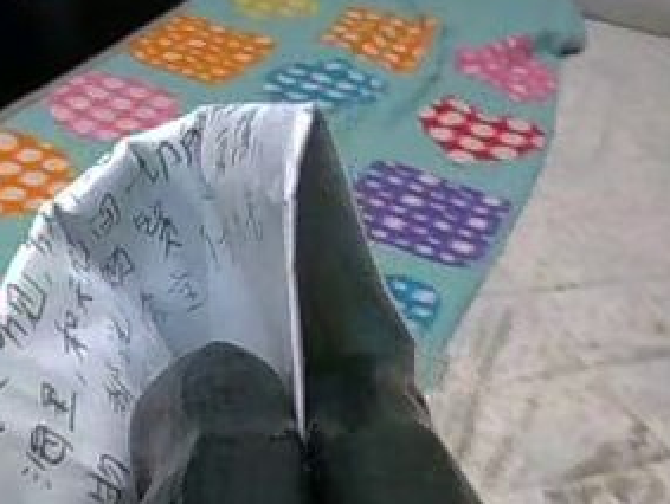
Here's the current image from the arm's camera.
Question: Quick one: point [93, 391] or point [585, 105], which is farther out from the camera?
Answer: My answer is point [585, 105].

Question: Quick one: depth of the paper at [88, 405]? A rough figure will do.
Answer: Maybe 98mm.

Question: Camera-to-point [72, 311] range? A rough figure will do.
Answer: Approximately 104mm.

